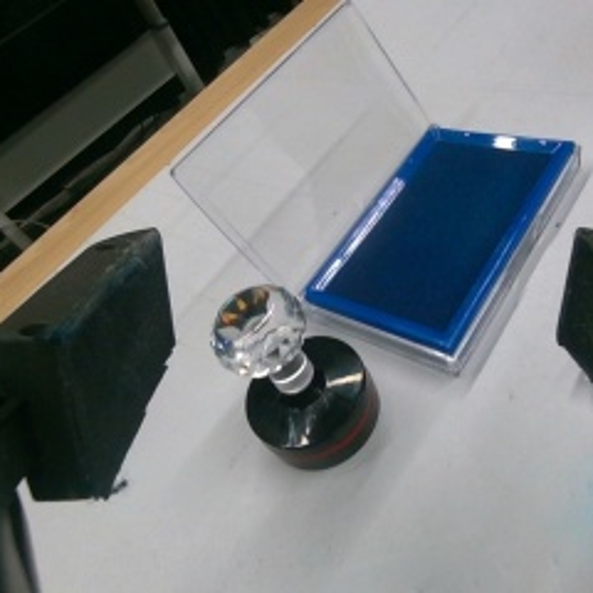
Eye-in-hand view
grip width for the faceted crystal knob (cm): 3
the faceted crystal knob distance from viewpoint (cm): 18
